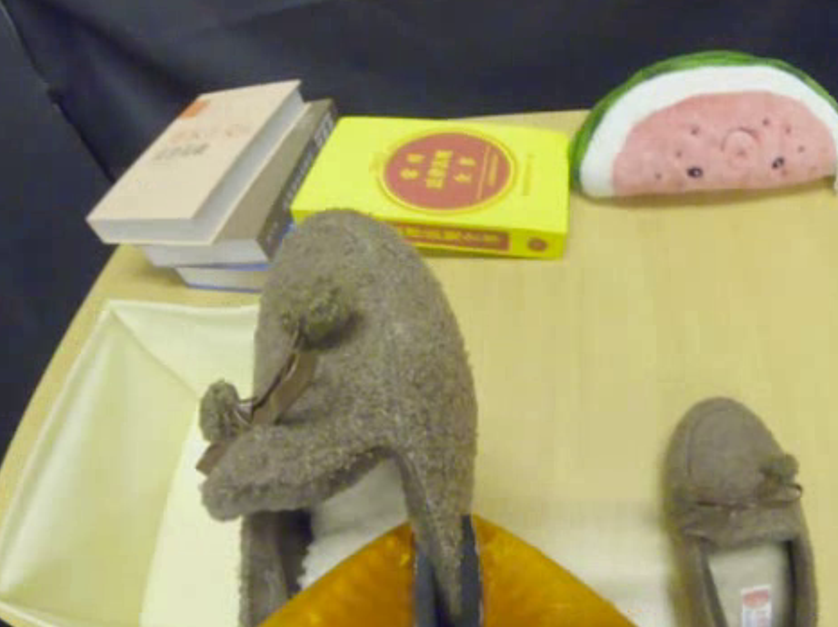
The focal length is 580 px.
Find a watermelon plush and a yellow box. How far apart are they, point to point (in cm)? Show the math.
Watermelon plush: pixel (722, 121), depth ≈ 50.0 cm
Yellow box: pixel (450, 178), depth ≈ 56.3 cm
Offset in the image plane ≈ 26.6 cm
Depth offset = 56.3 − 50.0 = 6.3 cm
Straight-line distance = √(offset in the image plane² + depth offset²) = √(26.6² + 6.3²) = 27.3 cm
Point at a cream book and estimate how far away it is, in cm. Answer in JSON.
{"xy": [171, 202], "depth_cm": 51.4}
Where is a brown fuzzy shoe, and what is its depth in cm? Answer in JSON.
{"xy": [738, 520], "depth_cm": 26.1}
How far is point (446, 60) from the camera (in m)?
0.81
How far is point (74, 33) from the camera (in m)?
0.76
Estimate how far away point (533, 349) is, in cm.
46.3
